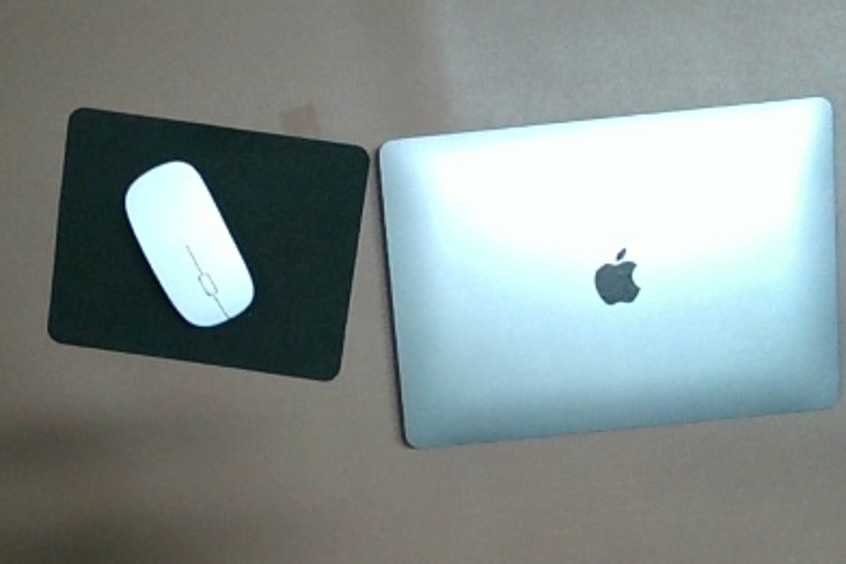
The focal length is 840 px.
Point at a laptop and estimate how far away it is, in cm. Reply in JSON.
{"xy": [598, 275], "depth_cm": 56.6}
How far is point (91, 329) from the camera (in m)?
0.583
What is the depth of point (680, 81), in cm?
55.5
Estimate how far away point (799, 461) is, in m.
0.588
